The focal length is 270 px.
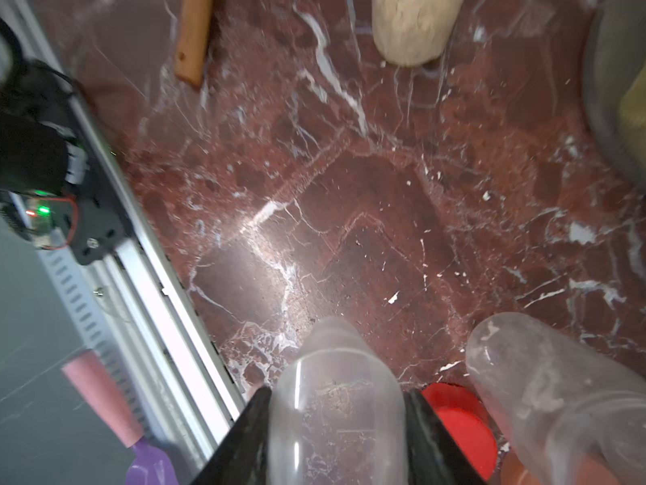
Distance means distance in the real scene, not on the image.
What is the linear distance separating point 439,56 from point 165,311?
1.133 feet

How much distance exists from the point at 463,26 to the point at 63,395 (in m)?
0.537

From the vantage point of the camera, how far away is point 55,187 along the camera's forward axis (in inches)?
11.05

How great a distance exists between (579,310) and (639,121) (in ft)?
0.442

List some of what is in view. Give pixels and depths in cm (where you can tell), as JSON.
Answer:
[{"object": "empty slim jar", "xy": [336, 390]}, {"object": "wider empty jar", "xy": [552, 403], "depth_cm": 12.6}]

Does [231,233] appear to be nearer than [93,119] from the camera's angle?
Yes

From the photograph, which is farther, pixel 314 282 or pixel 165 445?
pixel 165 445

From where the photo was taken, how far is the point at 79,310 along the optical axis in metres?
0.313

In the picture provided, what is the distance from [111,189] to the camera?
29.3 cm

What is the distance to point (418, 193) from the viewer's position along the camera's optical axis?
0.236m

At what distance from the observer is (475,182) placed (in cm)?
22.6

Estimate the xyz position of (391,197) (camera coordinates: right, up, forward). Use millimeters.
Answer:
(62, 37, 241)

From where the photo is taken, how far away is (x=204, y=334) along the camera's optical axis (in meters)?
0.293

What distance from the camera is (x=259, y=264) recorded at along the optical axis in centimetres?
27.0

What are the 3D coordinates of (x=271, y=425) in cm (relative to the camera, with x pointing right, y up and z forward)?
(-1.6, -5.3, 8.6)

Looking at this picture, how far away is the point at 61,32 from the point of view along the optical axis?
300mm

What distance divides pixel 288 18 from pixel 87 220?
0.275 m

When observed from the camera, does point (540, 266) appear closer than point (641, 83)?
No
